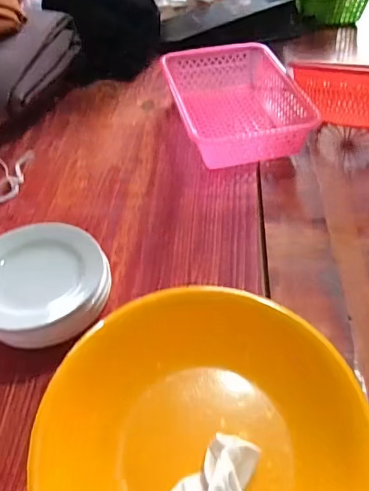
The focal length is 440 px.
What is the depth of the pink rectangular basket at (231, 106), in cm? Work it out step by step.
Opposite edges: (186, 131), (314, 106)
Real size ~ 23.7 cm
Size in the image = sqrt((314 - 186)**2 + (131 - 106)**2) = 130 px
Depth = focal length * real size / size in the image = 440 * 23.7 / 130 = 80.2 cm
